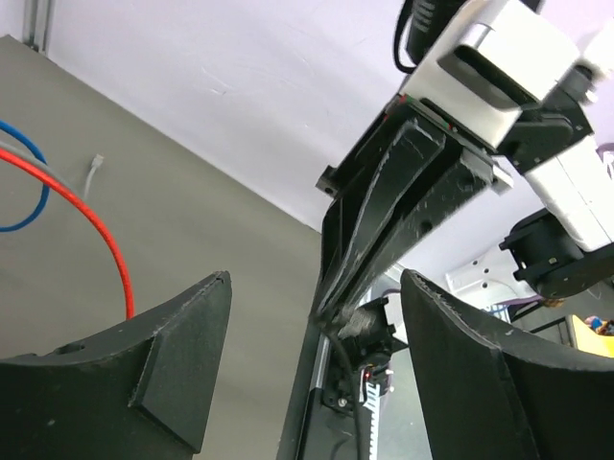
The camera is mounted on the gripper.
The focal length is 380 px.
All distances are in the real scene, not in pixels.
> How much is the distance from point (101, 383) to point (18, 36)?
Straight line: 0.892 meters.
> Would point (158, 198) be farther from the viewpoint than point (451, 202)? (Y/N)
Y.
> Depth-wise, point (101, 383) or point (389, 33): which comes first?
Point (101, 383), by the look of it.
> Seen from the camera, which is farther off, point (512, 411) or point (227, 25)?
Point (227, 25) is farther.
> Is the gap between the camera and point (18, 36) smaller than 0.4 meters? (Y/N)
N.
